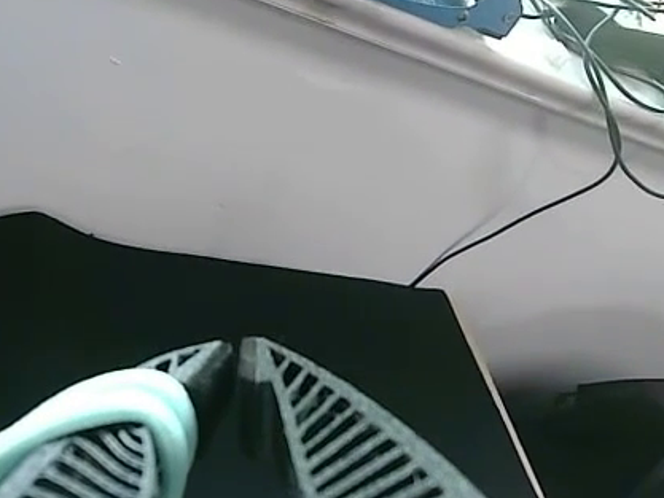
- Checking: how far is point <650, 107> from my camera right now? Roughly is fine.
- 515 mm.
- Please give distance of point <191, 150> from point <650, 107>. Roughly is fine.
- 322 mm.
- please estimate depth for point <489, 420>
Roughly is fine.
- 562 mm.
- In this picture, how far from the camera is point <93, 228>? Roughly is fine.
- 509 mm.
- Estimate the camera's range to point <274, 239>. Roughly is fine.
- 552 mm.
- Check whether point <430, 396> lies at a greater depth than point <191, 150>. Reply YES or NO.
- YES.
- How far away does point <169, 183> sit from the point where this was shot? Roughly is fine.
- 492 mm.
